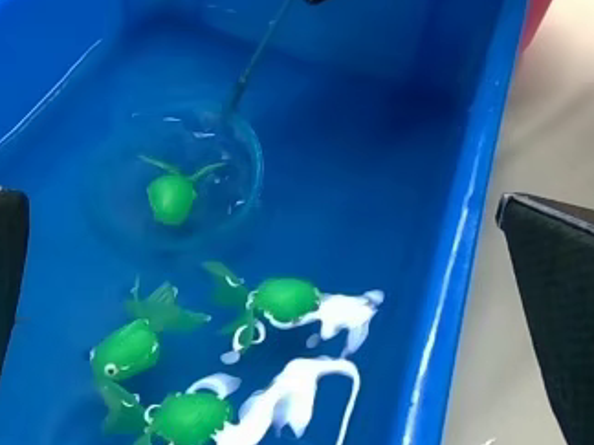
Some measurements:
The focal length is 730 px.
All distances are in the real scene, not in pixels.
Tell me the distance between point column 173, row 129 and point column 468, row 169. A rough figure will do.
15 cm
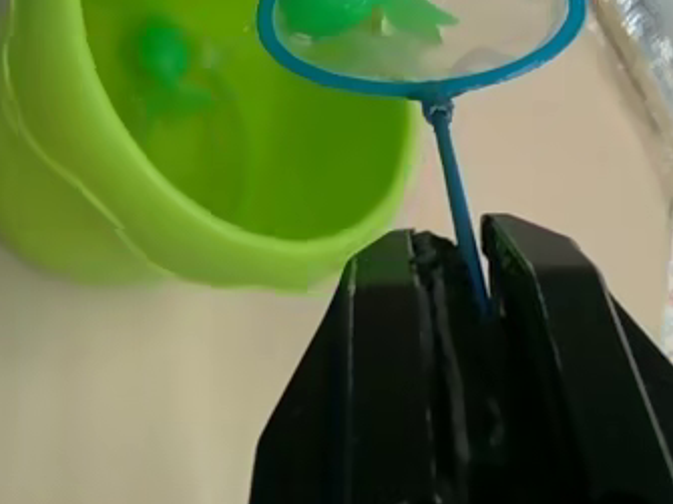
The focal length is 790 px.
Tell me the distance between point column 79, row 115 and the green fish at column 334, row 3. A rough figure will do.
6 cm
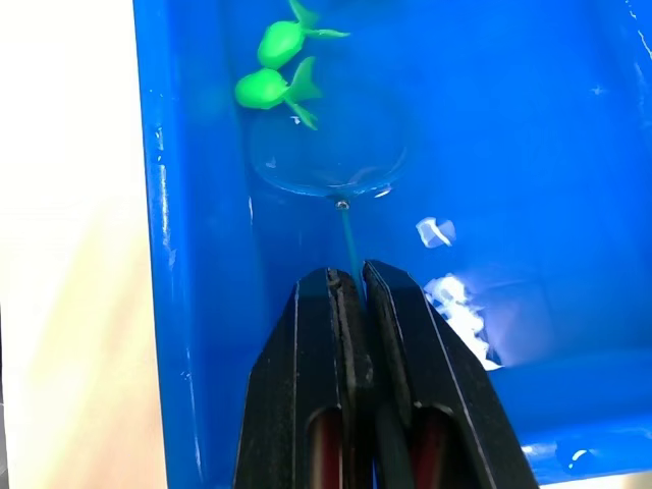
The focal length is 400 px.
Tell me the distance between point column 158, row 128 and the fish at column 267, row 89. A rough figure will do.
6 cm
